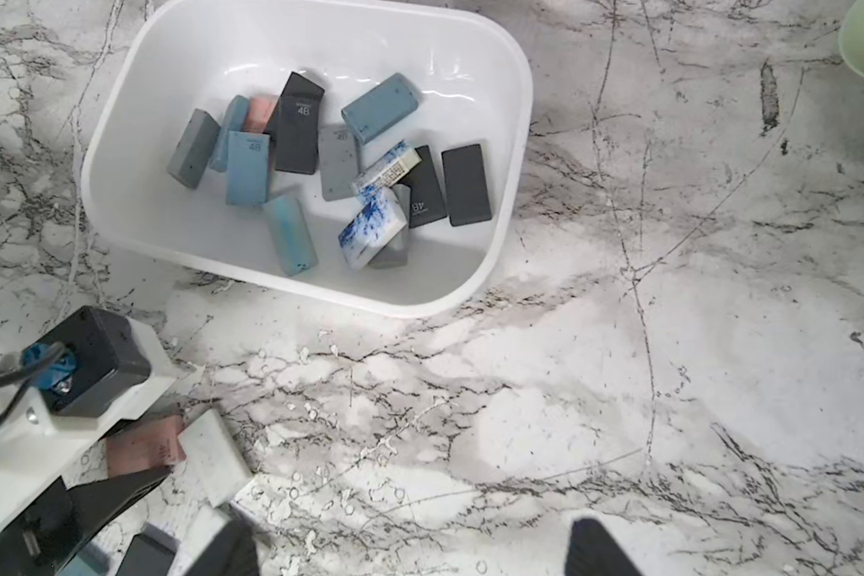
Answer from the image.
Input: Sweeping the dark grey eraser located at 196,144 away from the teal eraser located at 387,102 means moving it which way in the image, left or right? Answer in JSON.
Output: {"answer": "left"}
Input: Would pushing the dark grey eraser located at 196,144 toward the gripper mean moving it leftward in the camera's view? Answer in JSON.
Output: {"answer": "no"}
